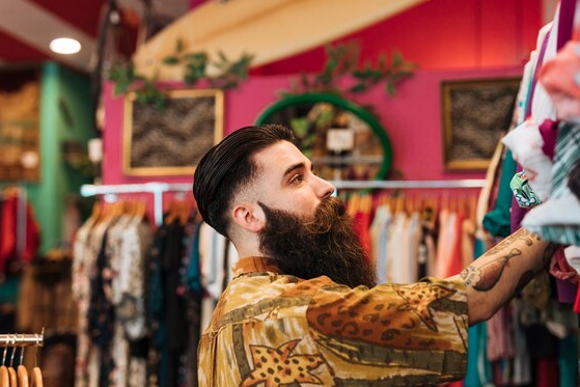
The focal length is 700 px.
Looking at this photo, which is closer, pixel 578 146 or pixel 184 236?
pixel 578 146

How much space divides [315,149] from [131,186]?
126 centimetres

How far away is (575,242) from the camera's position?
3.32 ft

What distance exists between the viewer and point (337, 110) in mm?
4319

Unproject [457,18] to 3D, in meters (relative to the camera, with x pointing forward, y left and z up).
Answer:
(4.99, -1.19, 1.25)

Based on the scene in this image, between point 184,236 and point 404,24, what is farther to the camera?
point 404,24

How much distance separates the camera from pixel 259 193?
1.69m

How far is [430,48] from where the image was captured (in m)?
5.07

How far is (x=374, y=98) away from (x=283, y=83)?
1.94 ft

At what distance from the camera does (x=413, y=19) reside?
511 cm

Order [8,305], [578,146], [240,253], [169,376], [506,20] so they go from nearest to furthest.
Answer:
1. [578,146]
2. [240,253]
3. [169,376]
4. [506,20]
5. [8,305]

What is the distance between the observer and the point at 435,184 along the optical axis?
4121mm

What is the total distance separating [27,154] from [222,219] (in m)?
6.74

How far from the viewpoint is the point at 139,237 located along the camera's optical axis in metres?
4.16

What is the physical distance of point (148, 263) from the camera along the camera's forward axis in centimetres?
421

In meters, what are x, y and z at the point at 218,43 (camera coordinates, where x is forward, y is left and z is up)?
(4.65, 0.48, 1.00)

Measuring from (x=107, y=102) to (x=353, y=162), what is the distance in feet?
5.75

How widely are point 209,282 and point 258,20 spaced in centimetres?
184

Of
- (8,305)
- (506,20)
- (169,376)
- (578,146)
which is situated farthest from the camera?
(8,305)

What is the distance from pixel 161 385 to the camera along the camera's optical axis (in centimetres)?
413

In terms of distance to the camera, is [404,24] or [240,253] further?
[404,24]

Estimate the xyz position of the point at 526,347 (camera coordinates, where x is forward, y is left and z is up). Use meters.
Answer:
(3.58, -1.21, -0.79)

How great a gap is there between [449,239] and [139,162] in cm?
214
